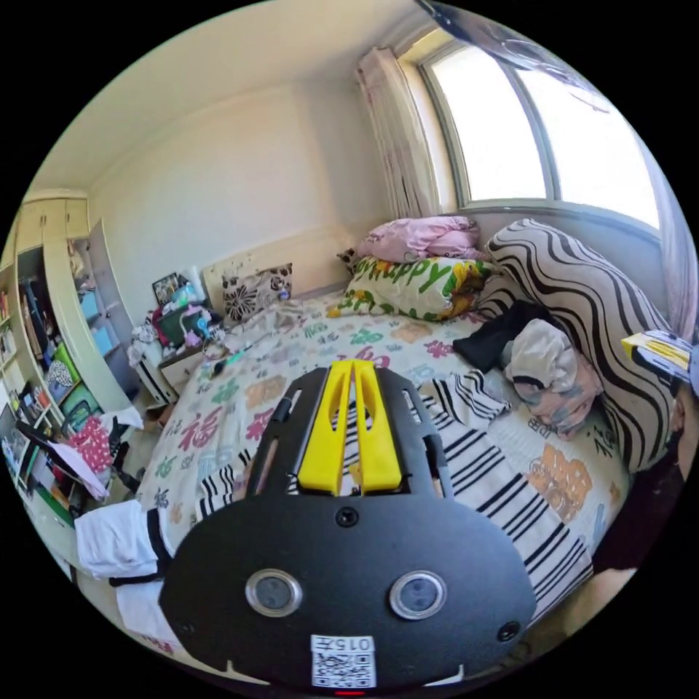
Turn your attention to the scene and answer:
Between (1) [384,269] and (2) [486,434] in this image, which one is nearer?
(2) [486,434]

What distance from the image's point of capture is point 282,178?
4.961 feet

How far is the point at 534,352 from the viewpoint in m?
0.436

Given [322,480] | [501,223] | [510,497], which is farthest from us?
[501,223]

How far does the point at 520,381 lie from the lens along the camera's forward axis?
0.465 meters

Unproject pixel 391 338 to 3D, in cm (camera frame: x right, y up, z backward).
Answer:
(17.6, 8.3, -93.8)

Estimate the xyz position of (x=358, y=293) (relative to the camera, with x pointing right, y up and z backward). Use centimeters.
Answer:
(3.4, 43.5, -138.7)

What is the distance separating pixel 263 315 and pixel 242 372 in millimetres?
610

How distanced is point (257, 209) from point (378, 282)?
1.527 meters

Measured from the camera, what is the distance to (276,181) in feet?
4.957

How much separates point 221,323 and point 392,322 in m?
1.509

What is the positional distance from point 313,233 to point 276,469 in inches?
88.06

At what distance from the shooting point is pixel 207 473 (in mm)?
473

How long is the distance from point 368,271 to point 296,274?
87.4 cm

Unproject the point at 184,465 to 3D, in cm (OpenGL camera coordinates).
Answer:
(-59.8, -38.6, -50.7)

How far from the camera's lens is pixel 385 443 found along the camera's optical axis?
0.238 ft

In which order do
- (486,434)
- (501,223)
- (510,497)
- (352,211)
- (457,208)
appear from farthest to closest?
(352,211)
(457,208)
(501,223)
(486,434)
(510,497)

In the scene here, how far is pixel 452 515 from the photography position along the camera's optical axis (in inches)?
1.72

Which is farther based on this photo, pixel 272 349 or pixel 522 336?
pixel 272 349

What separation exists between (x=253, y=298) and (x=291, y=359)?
994mm

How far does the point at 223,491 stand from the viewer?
16.61 inches

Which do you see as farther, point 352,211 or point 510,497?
point 352,211

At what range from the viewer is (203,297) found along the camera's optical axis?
168.7 centimetres
